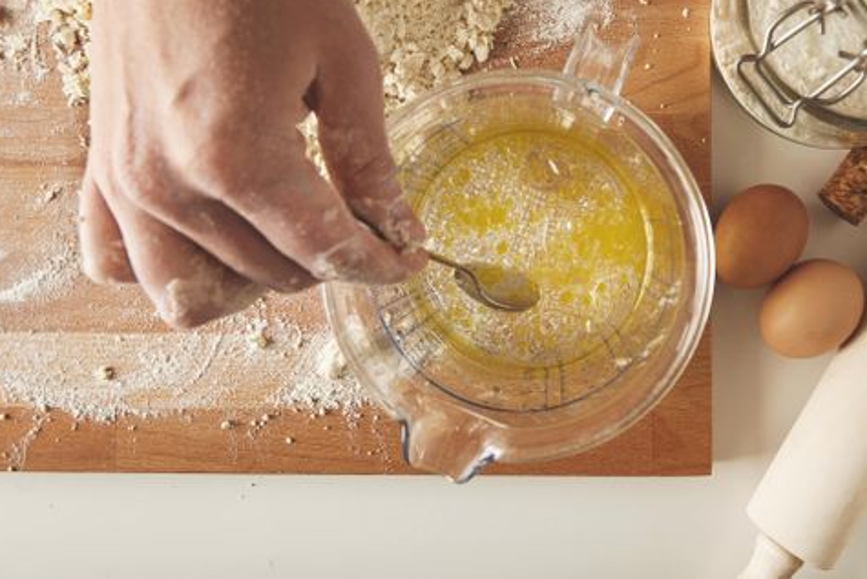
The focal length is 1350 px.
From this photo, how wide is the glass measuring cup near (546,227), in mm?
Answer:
160
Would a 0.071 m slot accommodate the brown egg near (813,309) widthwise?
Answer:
yes
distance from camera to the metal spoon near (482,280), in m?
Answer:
0.645
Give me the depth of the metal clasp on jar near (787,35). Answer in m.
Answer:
0.598
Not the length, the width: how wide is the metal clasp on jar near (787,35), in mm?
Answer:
45
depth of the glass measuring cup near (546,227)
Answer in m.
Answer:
0.651
